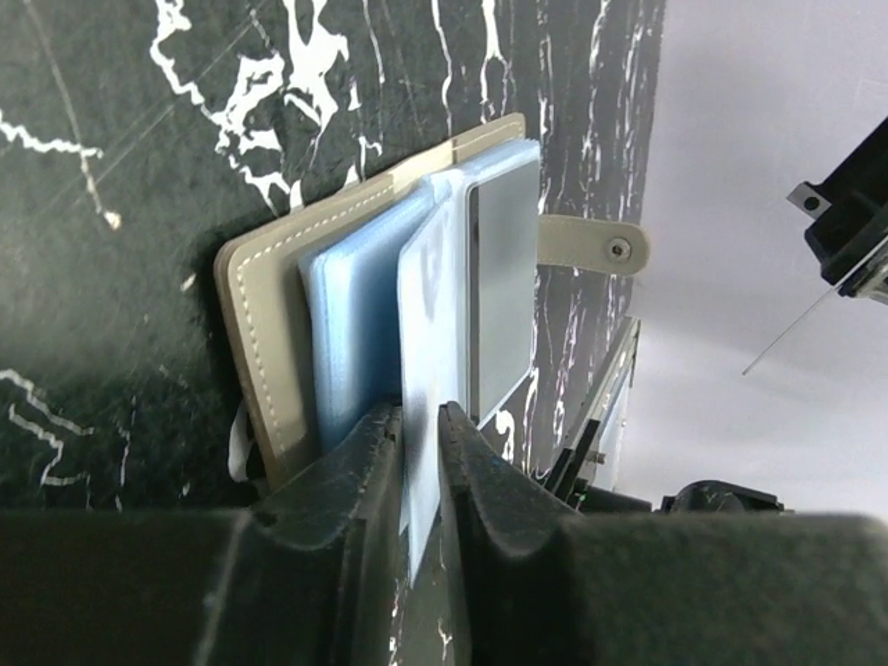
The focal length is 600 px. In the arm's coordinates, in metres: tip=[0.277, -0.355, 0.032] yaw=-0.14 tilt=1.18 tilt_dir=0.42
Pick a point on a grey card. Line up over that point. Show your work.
Grey card: at (502, 285)
Where the gripper would land: (418, 410)
Offset right in the picture ≈ 0.072 m
Offset up in the picture ≈ 0.013 m
Picture right, in the arm's axes = (cos(yaw), sin(yaw)) = (cos(-0.14), sin(-0.14)) = (0.990, -0.140)
Picture up, in the arm's axes = (-sin(yaw), cos(yaw)) = (0.140, 0.990)
Move = offset right * picture right + offset up * picture up = 0.072 * (0.990, -0.140) + 0.013 * (0.140, 0.990) = (0.073, 0.003) m
Goal = tip + move = (0.277, -0.355) + (0.073, 0.003) = (0.350, -0.352) m
Distance to move = sqrt(0.073^2 + 0.003^2) = 0.073 m
Already lined up (within 0.02 m)? 0.073 >= 0.02, so no
